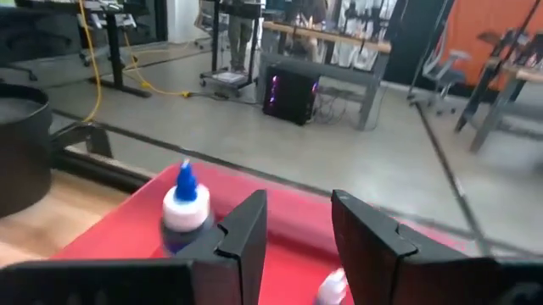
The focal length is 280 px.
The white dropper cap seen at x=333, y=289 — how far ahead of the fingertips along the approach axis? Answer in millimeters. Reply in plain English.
Measured along the approach axis, the fingertips are short of the white dropper cap seen at x=333, y=289 by 54 millimeters.

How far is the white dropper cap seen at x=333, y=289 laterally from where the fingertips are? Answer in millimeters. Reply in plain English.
The lateral move that lines the hand up with the white dropper cap seen at x=333, y=289 is 30 millimeters right.

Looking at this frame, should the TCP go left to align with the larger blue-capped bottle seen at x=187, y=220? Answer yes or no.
yes

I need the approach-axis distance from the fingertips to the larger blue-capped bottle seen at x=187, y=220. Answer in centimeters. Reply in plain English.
In the gripper's forward direction, the gap from the tips to the larger blue-capped bottle seen at x=187, y=220 measures 4.6 centimeters.

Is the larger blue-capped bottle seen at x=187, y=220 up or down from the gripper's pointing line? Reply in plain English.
In the tool frame, the vertical direction toward the larger blue-capped bottle seen at x=187, y=220 is down.

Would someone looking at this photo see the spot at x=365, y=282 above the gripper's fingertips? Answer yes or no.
No.

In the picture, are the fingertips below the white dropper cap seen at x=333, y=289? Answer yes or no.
No.

